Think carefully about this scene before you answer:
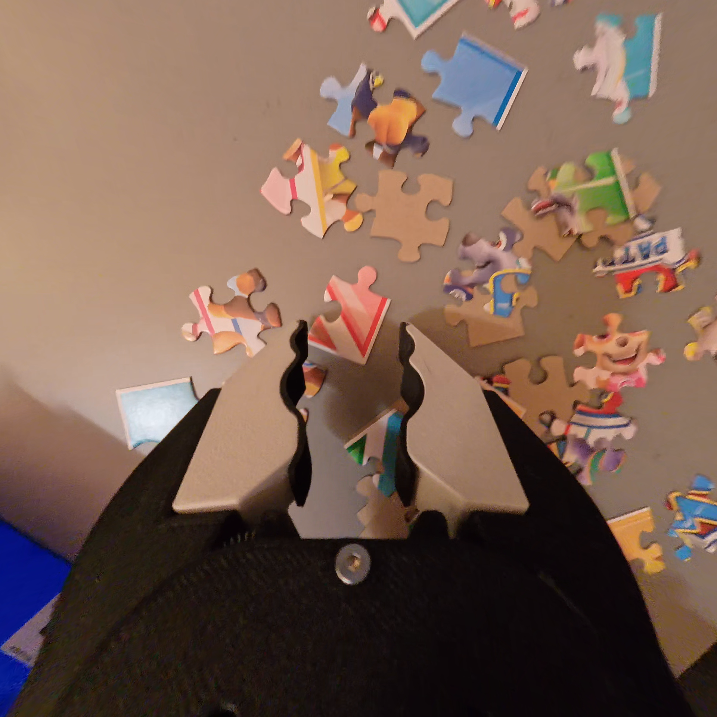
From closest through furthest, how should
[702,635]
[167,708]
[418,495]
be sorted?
[167,708] → [418,495] → [702,635]

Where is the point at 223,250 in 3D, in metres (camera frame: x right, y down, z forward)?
(-0.069, -0.055, 0.154)

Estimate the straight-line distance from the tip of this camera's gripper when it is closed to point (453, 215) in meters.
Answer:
0.08

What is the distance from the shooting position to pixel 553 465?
0.07 m

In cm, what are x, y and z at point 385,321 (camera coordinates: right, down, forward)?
(1.5, -2.0, 16.0)

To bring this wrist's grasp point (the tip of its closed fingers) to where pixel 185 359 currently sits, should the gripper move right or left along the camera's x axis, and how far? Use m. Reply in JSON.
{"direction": "left", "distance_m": 0.091}

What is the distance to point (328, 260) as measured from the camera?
0.16m

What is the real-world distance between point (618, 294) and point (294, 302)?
17.5 cm

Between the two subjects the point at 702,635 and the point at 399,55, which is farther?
the point at 702,635

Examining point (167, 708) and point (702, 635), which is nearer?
point (167, 708)

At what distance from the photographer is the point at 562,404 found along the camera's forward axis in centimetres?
16.7

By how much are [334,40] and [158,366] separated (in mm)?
185

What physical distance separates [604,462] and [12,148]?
1.138 ft

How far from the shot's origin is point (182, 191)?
0.15m

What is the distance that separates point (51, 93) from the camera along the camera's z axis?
14.4 centimetres

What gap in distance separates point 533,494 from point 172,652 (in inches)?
2.70

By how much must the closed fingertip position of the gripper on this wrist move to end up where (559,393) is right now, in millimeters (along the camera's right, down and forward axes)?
(111, 33, 13)

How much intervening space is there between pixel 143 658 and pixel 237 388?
0.205 feet

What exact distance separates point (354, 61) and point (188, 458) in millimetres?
191

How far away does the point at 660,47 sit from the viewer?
6.05 inches

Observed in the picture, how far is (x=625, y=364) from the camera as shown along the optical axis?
6.55 inches

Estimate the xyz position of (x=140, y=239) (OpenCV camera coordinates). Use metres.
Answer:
(-0.110, -0.060, 0.152)

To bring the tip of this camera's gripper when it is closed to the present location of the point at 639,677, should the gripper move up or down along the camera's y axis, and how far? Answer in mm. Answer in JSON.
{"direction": "down", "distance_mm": 59}

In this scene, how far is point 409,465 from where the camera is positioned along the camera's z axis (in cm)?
7.6

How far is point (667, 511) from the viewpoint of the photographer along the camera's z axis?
17.4cm

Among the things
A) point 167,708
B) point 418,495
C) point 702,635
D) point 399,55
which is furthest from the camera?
point 702,635
